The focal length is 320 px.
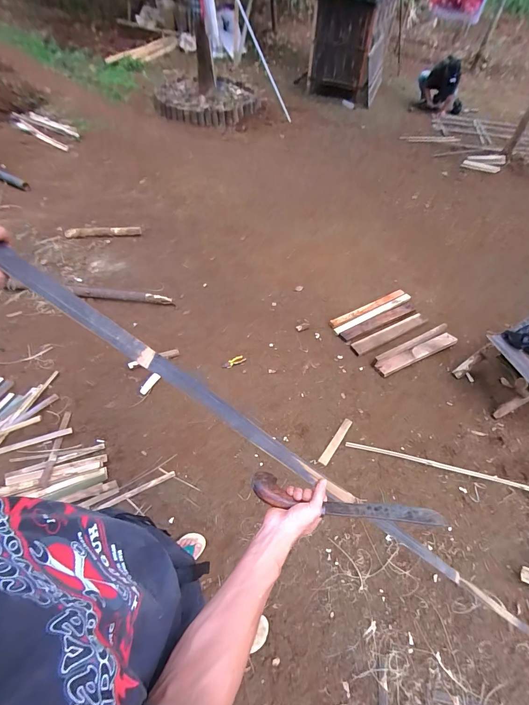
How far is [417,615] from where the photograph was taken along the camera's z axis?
114.1cm

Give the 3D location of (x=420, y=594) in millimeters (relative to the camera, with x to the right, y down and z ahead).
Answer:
(645, 1004, 1191)

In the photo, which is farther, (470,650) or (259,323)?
(259,323)

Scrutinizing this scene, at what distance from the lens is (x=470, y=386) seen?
2.00m

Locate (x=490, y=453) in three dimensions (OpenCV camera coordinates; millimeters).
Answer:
(1281, 576, 1686)

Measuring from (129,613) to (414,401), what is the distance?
1894 millimetres

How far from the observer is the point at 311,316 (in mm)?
2315

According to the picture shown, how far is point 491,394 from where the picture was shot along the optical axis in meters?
1.97

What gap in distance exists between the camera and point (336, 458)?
1.61 meters

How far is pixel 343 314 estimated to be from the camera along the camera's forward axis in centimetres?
234.7

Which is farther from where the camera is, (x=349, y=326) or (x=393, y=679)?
(x=349, y=326)

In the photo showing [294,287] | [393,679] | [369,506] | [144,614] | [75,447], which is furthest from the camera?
[294,287]

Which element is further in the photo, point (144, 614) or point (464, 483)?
point (464, 483)

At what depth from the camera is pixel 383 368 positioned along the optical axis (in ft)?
6.53

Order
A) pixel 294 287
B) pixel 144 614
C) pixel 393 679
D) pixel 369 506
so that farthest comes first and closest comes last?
pixel 294 287 > pixel 393 679 > pixel 369 506 > pixel 144 614

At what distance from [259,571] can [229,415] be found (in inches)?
9.09

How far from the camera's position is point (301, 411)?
1.80 meters

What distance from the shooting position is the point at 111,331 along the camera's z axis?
425mm

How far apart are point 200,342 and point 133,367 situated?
17.81 inches

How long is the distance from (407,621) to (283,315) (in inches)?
71.25

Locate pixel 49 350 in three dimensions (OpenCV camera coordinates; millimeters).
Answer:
(-1256, 4, 1926)

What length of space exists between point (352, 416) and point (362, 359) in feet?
1.51

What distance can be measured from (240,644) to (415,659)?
1.21 m
